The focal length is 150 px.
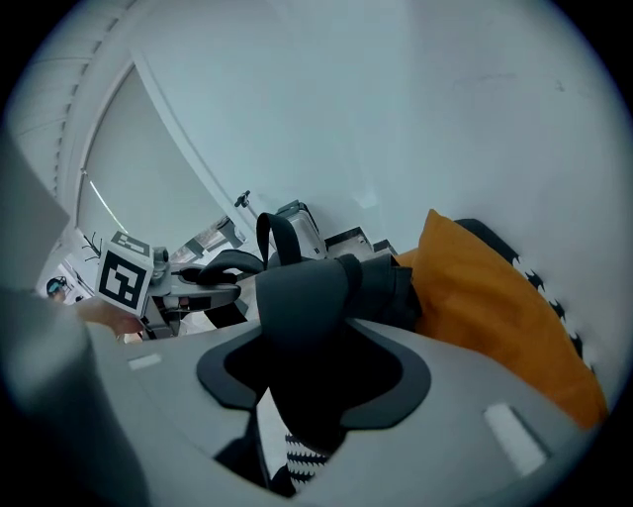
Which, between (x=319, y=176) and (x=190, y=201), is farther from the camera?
(x=190, y=201)

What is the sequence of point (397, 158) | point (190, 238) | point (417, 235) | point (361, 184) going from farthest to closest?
point (190, 238) > point (361, 184) > point (417, 235) > point (397, 158)

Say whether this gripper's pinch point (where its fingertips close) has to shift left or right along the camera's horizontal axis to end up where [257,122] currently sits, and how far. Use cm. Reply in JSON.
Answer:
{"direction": "left", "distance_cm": 36.9}

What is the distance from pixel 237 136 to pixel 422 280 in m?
1.234

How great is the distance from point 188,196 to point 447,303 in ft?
5.974

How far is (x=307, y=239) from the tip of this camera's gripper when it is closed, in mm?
934

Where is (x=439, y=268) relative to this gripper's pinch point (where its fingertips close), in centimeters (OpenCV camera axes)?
(22.6, -2.1, 11.3)

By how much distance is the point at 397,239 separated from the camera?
2.884 ft

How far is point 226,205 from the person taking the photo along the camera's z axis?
1107 millimetres

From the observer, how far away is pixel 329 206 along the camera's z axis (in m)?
1.177

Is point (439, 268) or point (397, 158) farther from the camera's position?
point (397, 158)

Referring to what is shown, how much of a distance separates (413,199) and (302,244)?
2.418ft

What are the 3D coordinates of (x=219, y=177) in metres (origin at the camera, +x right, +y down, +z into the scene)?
(-0.739, -0.556, 0.963)

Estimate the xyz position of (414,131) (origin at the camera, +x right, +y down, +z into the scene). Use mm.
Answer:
(286, -345, 317)

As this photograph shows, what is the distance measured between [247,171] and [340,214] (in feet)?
2.614

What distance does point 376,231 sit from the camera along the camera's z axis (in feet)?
3.580

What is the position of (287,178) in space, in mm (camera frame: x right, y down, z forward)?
(-206, -521, 1017)

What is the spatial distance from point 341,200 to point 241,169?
79.2 cm

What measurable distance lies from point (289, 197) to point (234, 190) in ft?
1.428

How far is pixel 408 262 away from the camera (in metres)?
0.398

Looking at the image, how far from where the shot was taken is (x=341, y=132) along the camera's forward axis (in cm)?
81.8

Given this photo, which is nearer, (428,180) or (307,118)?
(428,180)

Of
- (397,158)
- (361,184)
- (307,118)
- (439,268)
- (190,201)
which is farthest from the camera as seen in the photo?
(190,201)

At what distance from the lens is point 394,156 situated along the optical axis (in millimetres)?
498

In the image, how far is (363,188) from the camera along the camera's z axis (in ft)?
3.381

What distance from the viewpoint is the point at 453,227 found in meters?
0.219
